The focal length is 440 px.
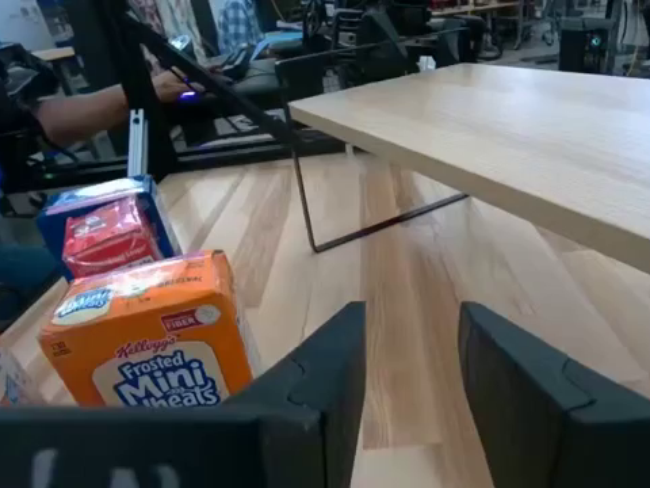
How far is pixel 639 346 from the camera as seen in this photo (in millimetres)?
249

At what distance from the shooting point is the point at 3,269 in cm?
46.8

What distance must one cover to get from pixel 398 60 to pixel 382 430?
0.335 meters

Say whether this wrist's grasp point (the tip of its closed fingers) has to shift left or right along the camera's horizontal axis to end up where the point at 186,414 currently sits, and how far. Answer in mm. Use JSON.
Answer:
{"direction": "left", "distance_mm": 33}

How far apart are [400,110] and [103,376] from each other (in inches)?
9.56

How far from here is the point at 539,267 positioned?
13.26 inches

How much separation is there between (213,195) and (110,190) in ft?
0.917

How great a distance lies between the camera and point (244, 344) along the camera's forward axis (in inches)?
8.43

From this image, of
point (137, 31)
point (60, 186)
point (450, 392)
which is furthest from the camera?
point (60, 186)

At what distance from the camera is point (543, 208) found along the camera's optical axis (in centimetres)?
16.6

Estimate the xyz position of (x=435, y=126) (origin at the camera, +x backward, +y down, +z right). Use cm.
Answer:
(-26.8, -7.3, 6.9)

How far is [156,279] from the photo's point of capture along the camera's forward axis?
0.705 feet

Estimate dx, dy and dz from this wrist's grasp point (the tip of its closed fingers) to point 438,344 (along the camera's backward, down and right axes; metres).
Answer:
(-0.177, 0.048, 0.054)

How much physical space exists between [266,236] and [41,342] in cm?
28.1

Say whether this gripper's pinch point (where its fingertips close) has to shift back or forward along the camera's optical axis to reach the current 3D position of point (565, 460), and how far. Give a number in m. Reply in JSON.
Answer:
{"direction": "back", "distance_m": 0.052}

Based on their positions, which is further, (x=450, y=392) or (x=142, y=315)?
(x=450, y=392)

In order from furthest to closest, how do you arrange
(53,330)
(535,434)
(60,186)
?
(60,186), (53,330), (535,434)

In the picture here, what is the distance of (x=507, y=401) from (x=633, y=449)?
0.031m

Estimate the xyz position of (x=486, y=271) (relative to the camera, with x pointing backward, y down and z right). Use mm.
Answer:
(-343, 23, 132)

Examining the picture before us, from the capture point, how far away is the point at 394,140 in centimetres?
25.3

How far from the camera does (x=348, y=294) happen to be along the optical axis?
1.167 feet

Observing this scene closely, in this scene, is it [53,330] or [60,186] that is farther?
[60,186]

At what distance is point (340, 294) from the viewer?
1.172 feet

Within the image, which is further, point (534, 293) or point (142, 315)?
point (534, 293)

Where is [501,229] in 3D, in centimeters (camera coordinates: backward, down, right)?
(-40.3, -1.4, 16.9)

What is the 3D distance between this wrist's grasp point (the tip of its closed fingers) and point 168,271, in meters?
0.147

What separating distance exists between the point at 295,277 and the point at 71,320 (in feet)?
0.677
